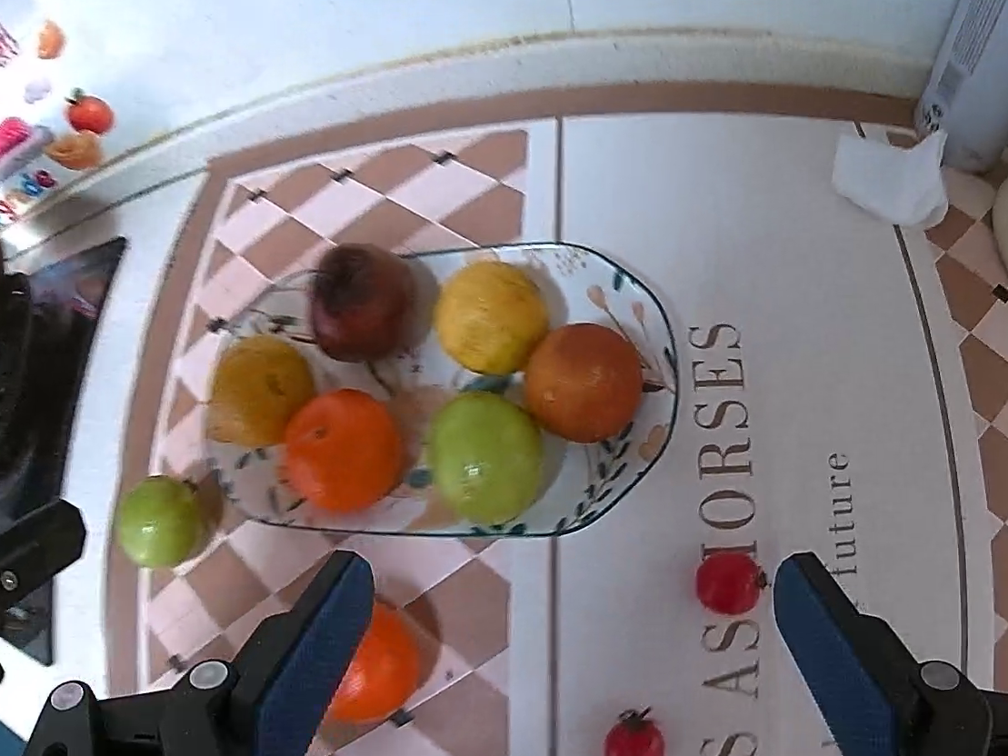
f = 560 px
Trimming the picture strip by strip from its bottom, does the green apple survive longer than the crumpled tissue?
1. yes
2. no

2

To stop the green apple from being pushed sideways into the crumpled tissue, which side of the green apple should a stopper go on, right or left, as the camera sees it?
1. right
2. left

1

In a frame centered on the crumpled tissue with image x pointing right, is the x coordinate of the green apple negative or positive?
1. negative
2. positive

1

